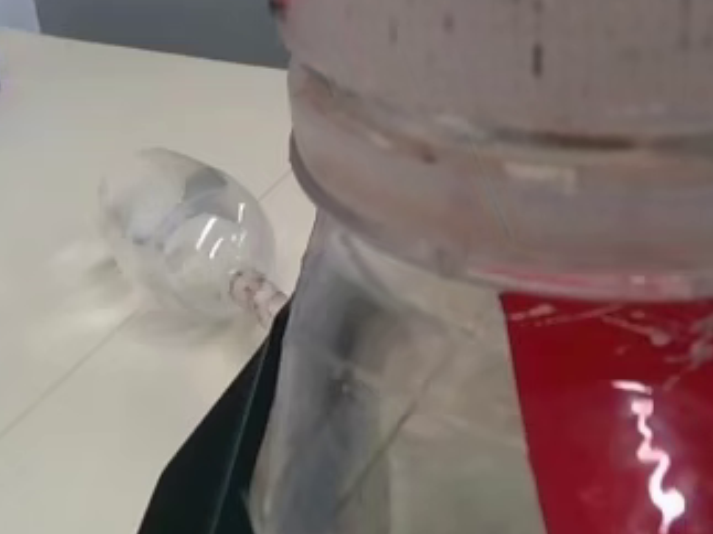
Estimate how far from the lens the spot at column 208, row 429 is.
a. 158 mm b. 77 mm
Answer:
b
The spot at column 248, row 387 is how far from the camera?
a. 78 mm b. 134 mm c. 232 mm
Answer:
a
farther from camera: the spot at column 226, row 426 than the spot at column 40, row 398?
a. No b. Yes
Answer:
a
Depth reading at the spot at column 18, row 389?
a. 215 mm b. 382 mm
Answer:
b
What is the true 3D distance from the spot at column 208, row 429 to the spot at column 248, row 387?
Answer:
5 mm
